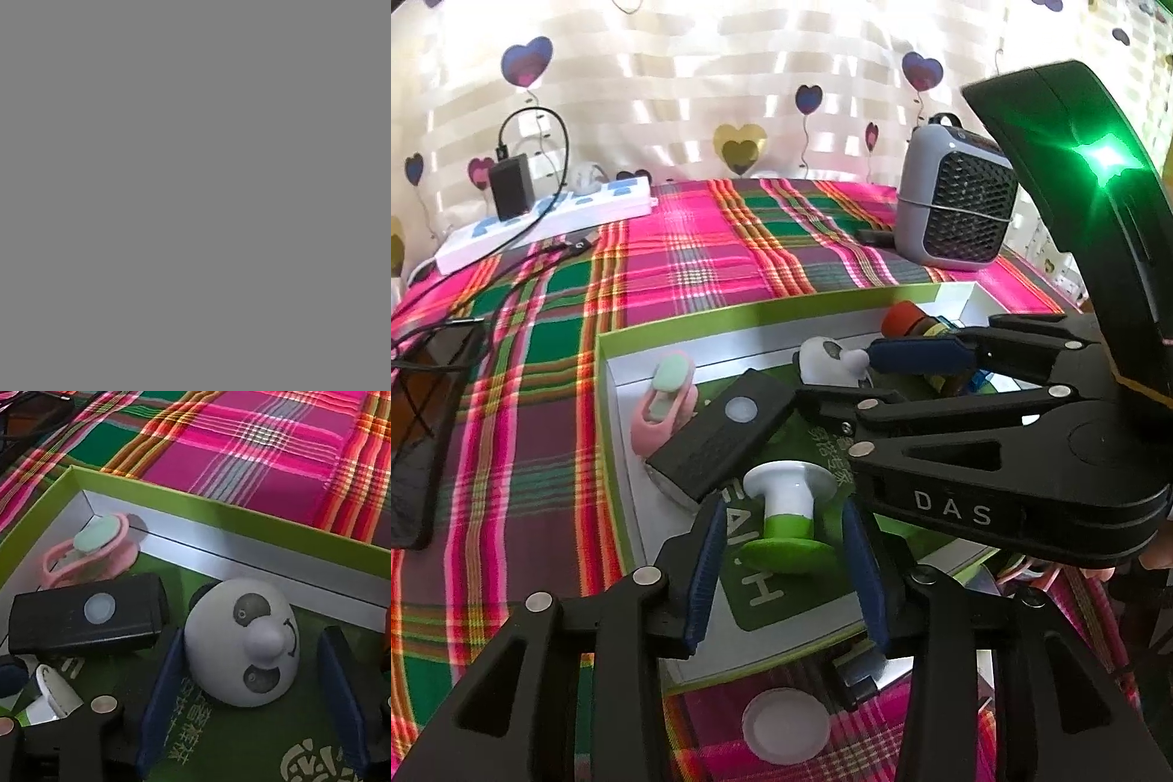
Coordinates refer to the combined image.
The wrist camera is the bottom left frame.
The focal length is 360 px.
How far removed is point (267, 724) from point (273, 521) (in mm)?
73

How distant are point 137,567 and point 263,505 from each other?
2.71 inches

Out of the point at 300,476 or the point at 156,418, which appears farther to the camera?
the point at 156,418

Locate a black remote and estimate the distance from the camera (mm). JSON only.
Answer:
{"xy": [88, 617], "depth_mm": 127}

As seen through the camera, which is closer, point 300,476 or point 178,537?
point 178,537

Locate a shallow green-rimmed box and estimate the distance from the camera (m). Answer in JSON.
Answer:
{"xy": [308, 537], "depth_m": 0.120}

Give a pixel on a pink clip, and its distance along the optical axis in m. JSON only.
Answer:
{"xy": [92, 547], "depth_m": 0.144}

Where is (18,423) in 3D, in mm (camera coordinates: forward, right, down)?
(245, -150, -126)

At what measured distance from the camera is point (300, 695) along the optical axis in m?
0.121

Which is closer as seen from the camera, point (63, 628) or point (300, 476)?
point (63, 628)

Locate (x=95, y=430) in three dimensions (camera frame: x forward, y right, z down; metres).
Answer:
(0.228, -0.074, -0.107)

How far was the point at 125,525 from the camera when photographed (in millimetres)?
149

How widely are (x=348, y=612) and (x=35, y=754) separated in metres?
0.120

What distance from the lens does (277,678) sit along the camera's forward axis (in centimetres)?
11.3

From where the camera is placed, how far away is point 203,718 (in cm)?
12.3

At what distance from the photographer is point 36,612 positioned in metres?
0.131

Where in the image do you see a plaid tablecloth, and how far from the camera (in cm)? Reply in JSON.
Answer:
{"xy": [308, 434], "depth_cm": 19.3}

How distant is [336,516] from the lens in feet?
0.529

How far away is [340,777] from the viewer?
0.104 m

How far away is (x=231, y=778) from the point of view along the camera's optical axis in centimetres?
11.1
